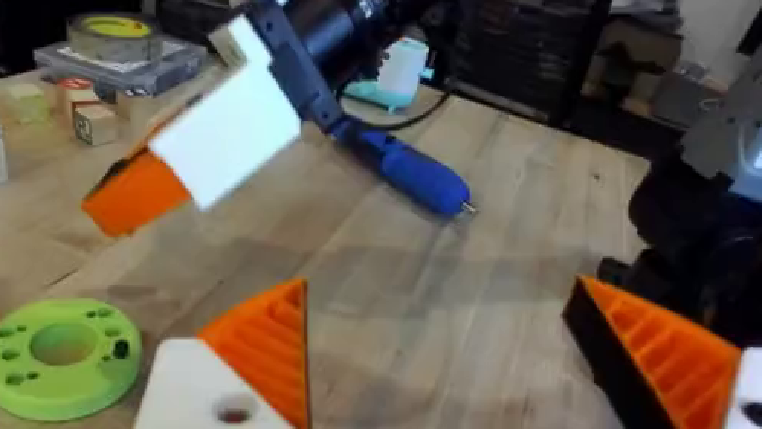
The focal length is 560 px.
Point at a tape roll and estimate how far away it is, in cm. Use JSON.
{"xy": [110, 37], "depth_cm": 65.6}
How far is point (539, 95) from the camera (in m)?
1.771
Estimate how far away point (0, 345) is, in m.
0.324
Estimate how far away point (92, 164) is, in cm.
54.2
